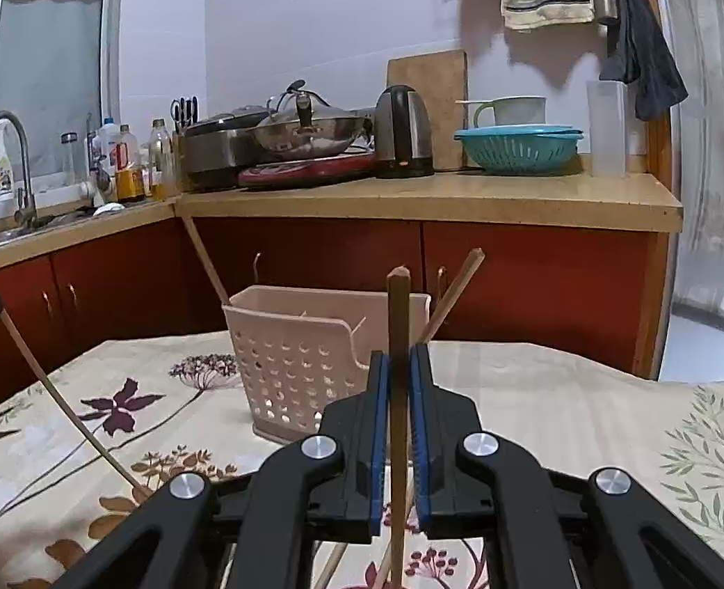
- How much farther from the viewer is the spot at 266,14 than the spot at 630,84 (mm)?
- 588 mm
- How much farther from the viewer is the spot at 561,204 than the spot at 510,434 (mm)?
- 149 mm
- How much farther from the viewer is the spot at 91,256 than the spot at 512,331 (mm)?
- 213 mm
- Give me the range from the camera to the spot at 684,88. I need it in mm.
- 727 mm
